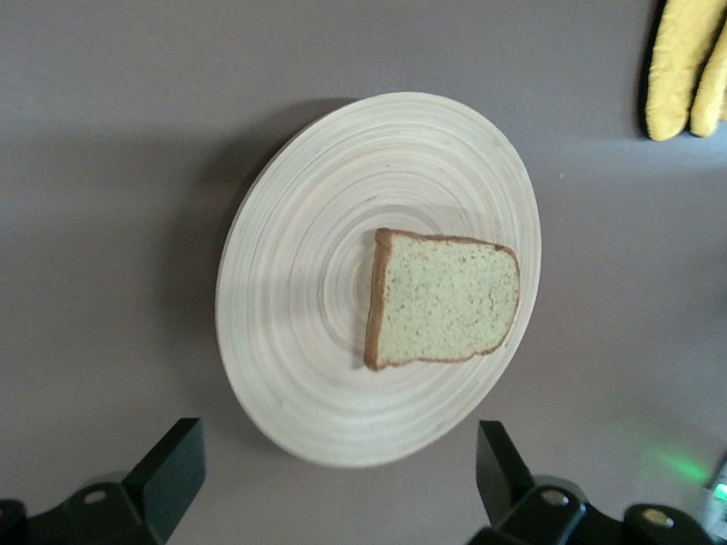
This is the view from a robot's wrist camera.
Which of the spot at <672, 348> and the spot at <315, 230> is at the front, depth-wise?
Pretty sure it's the spot at <315, 230>.
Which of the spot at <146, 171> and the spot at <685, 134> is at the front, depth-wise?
Pretty sure it's the spot at <146, 171>.
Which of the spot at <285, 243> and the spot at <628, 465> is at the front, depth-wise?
Pretty sure it's the spot at <285, 243>.
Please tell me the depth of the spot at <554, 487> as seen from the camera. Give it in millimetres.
It's 109 mm away.
